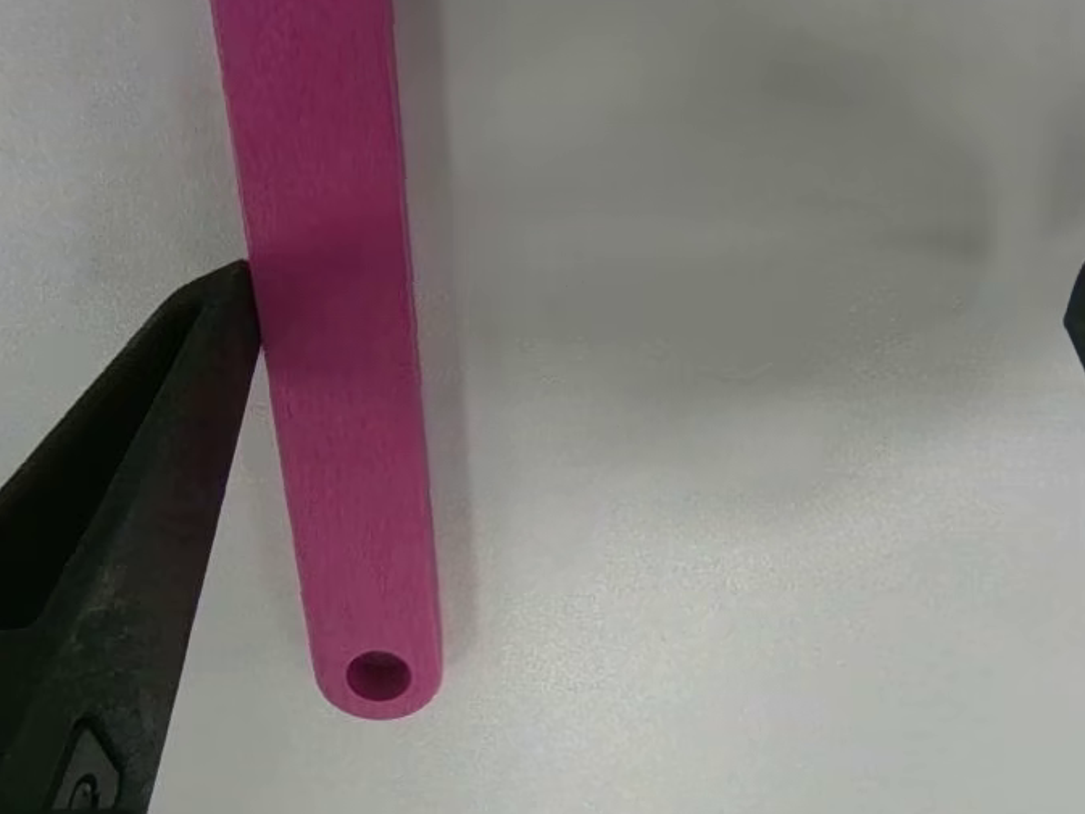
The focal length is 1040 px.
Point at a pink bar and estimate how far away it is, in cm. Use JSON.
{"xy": [323, 250], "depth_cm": 12.0}
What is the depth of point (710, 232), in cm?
12.9
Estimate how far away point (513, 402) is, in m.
0.137
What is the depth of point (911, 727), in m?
0.165
